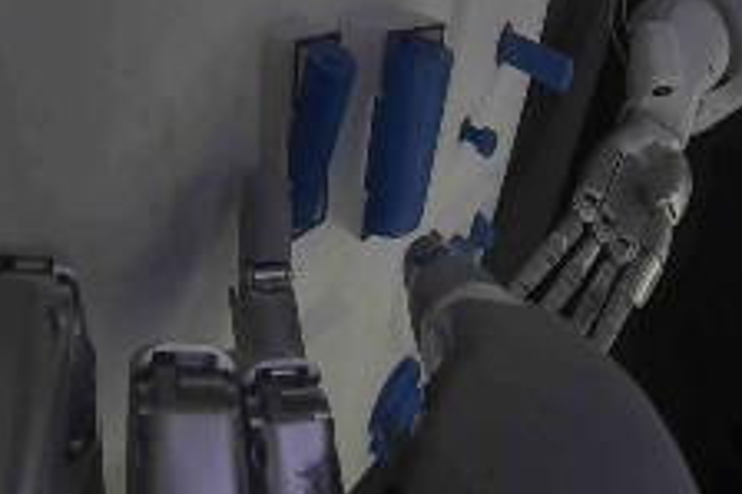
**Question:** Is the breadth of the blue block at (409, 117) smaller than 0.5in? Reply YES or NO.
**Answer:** NO.

